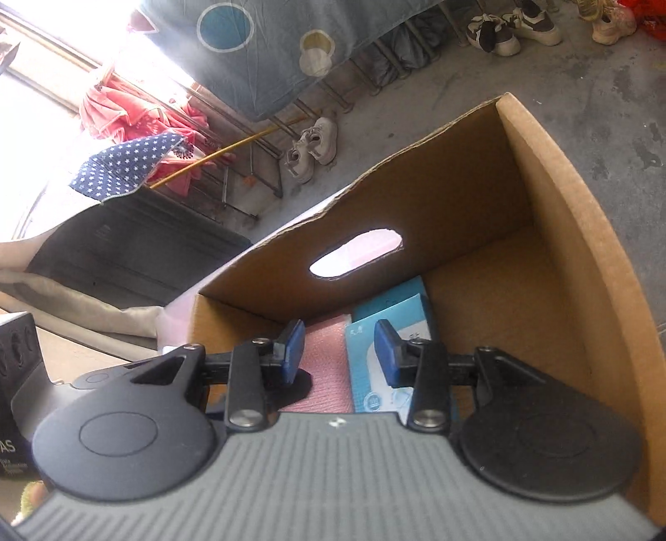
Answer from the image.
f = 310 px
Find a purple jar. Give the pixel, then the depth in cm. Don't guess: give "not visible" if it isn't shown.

not visible

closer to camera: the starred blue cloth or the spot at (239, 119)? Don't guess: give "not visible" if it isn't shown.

The starred blue cloth

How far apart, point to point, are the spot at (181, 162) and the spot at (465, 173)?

149.6 cm

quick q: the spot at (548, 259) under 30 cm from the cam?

Yes

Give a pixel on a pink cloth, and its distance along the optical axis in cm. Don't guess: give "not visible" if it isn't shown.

(329, 366), 23.8 cm

